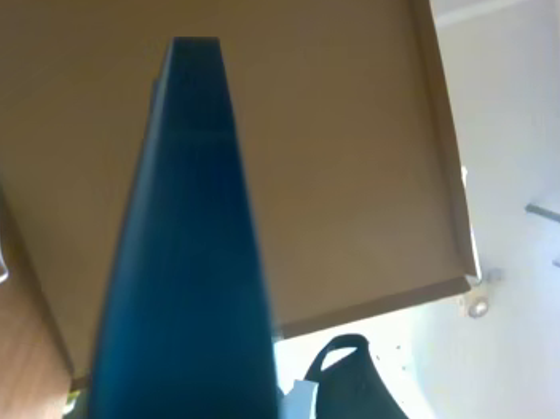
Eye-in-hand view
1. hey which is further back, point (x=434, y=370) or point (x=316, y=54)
Point (x=434, y=370) lies farther out.
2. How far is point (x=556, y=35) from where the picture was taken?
2.79 m, roughly.
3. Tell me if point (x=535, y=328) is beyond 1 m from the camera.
Yes
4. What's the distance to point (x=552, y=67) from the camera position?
Roughly 2.82 m.
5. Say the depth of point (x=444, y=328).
It's about 3.03 m away.
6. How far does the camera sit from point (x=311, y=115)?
It's roughly 0.91 m from the lens.
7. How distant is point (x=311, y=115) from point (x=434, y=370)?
Straight line: 2.53 m.
